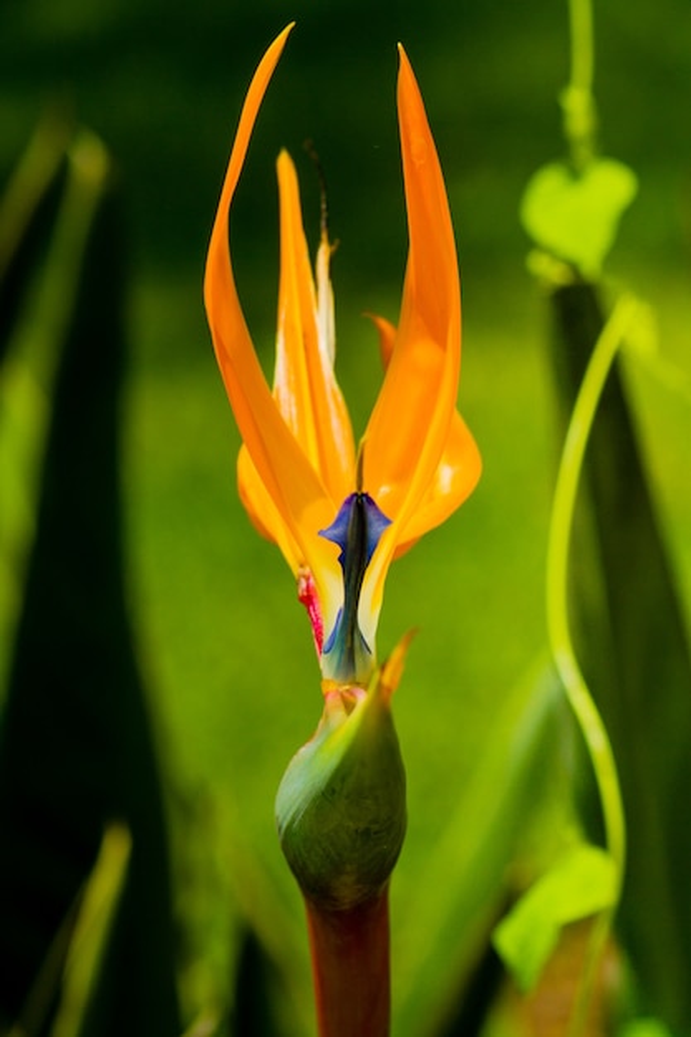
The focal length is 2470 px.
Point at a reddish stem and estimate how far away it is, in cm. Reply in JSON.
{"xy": [352, 968], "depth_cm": 44.2}
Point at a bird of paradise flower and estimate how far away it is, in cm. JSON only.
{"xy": [309, 408], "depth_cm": 47.4}
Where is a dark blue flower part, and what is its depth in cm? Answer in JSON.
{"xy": [353, 564], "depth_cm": 44.4}
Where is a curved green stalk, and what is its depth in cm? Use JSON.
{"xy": [562, 620], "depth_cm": 57.7}
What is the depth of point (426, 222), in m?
0.421
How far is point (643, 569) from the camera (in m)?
0.590
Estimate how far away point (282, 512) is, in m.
0.448
